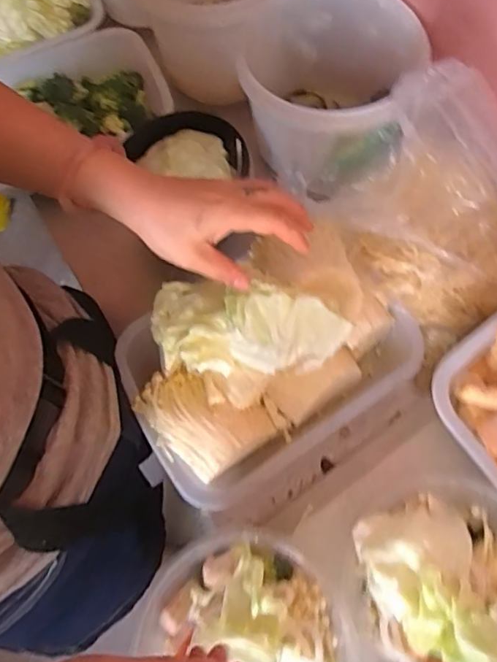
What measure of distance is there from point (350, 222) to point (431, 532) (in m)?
0.291

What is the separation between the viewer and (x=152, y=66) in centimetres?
73.4

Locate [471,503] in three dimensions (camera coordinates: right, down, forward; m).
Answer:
(0.183, 0.131, 0.461)

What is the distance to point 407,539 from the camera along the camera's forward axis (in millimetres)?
423

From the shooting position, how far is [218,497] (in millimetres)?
538

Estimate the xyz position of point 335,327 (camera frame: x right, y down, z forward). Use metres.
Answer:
(0.079, -0.011, 0.479)

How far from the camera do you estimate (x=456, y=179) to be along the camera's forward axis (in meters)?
0.537

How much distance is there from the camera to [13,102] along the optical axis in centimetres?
39.7

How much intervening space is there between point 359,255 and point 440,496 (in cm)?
25.2

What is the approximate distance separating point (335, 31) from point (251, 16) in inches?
5.03

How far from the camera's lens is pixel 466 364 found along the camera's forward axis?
1.548ft

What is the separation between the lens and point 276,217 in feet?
1.378

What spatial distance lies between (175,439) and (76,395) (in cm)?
11.9

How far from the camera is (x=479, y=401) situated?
46.1 cm

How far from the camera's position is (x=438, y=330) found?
1.914ft

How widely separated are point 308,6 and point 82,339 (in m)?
0.507

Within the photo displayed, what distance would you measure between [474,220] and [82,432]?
45.0 cm

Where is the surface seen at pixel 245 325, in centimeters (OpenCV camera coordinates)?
(-0.2, -1.3, 47.4)
